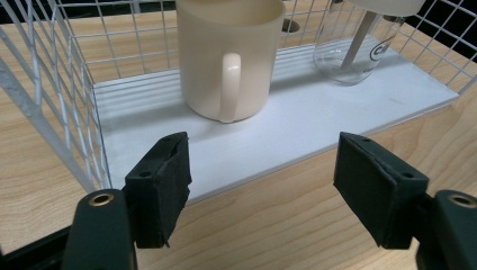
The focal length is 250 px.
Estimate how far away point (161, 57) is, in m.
0.300
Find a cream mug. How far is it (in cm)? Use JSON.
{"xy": [228, 28], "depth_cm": 15.8}
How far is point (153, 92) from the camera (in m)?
0.239
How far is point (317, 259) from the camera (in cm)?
17.3
